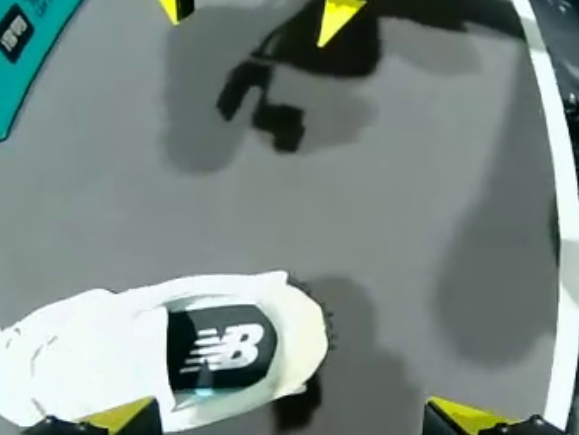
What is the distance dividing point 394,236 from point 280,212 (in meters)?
0.096

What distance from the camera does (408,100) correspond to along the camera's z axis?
338 mm

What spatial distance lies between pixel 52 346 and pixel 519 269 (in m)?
0.390

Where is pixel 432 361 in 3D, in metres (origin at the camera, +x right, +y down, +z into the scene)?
(0.118, 0.117, 0.267)

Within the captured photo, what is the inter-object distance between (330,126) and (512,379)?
0.945 ft

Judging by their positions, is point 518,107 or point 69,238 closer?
point 69,238

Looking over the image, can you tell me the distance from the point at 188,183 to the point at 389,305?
0.645 ft

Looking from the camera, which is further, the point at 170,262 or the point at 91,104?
the point at 91,104

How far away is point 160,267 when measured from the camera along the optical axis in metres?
0.283

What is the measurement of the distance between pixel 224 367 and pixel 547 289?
12.09 inches

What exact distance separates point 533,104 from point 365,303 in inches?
12.77

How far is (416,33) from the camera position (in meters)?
0.370

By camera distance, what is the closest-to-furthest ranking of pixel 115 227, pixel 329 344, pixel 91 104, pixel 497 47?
pixel 329 344, pixel 115 227, pixel 91 104, pixel 497 47

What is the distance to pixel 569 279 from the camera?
0.299 meters

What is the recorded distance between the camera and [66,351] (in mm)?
188

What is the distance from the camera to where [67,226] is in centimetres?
29.1

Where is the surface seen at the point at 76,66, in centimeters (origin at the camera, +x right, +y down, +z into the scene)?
(-24.6, -18.5, 34.5)

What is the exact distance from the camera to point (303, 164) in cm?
31.2

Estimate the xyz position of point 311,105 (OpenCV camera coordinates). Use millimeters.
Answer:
(20, -105, 330)

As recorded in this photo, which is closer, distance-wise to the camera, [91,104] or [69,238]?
[69,238]

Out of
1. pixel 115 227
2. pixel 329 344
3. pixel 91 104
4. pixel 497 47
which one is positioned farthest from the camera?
pixel 497 47

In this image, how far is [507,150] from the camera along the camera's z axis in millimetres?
330

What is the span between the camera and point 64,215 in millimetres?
293
